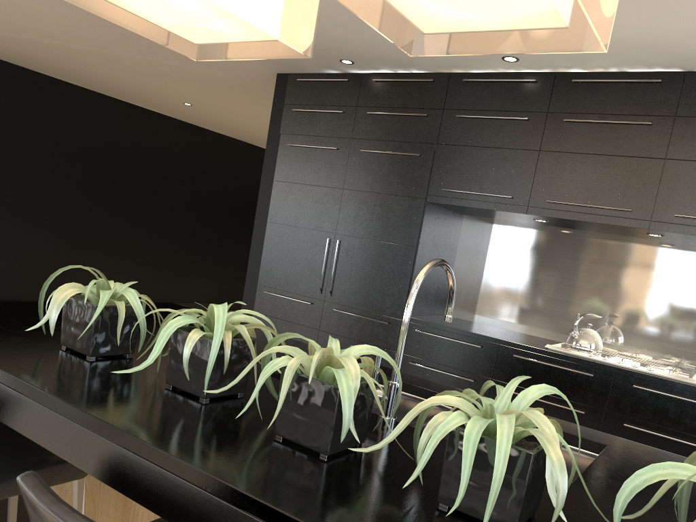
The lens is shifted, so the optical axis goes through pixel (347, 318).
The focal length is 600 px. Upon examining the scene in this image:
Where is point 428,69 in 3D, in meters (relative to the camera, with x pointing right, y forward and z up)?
(0.56, 4.14, 1.72)

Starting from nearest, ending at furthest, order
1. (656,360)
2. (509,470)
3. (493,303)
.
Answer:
(509,470)
(656,360)
(493,303)

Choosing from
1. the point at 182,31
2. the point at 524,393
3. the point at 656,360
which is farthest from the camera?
the point at 656,360

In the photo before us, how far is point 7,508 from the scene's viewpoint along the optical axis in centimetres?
200

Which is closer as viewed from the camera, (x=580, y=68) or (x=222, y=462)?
(x=222, y=462)

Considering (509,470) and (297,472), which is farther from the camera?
(297,472)

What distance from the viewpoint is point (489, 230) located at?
4655 mm

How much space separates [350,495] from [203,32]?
63.2 inches

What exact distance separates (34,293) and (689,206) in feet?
22.6

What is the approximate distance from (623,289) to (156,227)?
6399mm

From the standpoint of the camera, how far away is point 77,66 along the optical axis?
6.07m

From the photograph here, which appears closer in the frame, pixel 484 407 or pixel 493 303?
pixel 484 407

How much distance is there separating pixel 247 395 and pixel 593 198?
2.85 metres

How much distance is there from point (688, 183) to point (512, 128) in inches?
42.8

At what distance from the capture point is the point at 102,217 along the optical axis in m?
7.74

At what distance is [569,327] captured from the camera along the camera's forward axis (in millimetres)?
4343

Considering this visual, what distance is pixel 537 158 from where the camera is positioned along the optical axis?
3.77 meters

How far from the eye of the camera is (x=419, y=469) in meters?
0.98

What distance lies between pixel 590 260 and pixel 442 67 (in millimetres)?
1691

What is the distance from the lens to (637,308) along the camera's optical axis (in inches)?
161

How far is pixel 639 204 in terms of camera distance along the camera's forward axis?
11.3ft

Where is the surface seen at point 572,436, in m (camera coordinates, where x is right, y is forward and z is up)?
(0.63, 1.69, -0.33)

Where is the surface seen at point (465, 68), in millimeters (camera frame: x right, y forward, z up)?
(778, 3979, 1655)
